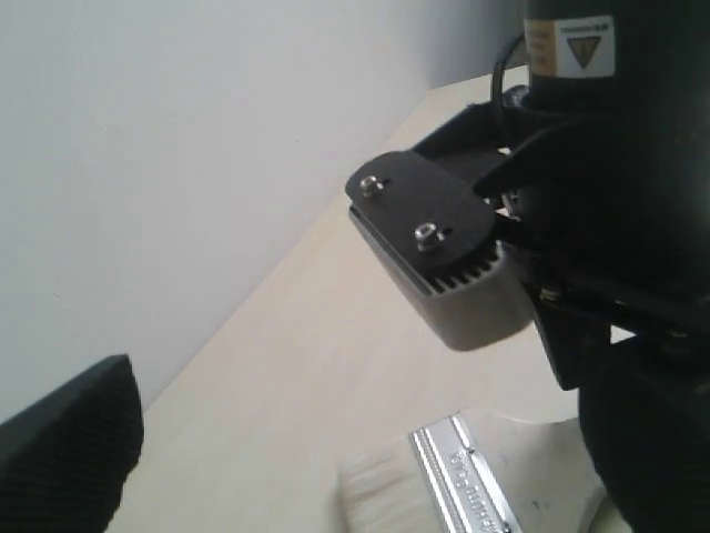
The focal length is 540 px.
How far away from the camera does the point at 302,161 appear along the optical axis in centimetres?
55.6

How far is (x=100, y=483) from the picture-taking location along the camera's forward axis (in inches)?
4.04

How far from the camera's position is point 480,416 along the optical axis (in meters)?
0.27

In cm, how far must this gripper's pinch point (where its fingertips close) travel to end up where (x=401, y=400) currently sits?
19.4

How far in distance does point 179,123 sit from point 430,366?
0.898ft

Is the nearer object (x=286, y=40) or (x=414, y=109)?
(x=286, y=40)

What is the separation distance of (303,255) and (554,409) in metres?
0.29

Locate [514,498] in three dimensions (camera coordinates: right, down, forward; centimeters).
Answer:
(6.7, 10.7, 23.1)

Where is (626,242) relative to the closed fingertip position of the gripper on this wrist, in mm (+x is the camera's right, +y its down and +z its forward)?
(65, -32, 14)

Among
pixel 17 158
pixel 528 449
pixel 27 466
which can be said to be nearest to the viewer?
pixel 27 466

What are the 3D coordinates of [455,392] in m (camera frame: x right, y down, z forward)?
(0.055, 0.081, 0.293)

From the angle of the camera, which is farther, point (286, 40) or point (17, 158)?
point (286, 40)

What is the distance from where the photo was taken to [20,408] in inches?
12.61

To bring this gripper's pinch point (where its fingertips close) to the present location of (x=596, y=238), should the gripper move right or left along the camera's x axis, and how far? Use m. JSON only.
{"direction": "right", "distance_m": 0.059}

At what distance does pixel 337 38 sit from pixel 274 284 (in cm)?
30.8

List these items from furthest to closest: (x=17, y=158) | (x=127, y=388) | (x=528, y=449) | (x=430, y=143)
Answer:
(x=17, y=158), (x=528, y=449), (x=430, y=143), (x=127, y=388)

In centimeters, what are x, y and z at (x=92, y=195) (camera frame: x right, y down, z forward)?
(-17.6, -3.1, 37.2)

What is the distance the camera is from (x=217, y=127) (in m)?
0.47

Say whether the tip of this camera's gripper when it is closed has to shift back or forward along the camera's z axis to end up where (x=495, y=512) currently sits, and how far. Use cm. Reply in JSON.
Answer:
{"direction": "forward", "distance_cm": 10.9}

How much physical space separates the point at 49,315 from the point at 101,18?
0.21 meters

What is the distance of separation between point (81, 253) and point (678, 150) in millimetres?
346

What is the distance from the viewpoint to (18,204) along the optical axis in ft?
1.09

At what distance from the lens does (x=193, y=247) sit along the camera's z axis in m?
0.44

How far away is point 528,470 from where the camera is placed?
0.24 metres

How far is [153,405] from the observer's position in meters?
0.38

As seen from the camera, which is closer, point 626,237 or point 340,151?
point 626,237

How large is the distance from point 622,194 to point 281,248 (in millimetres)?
415
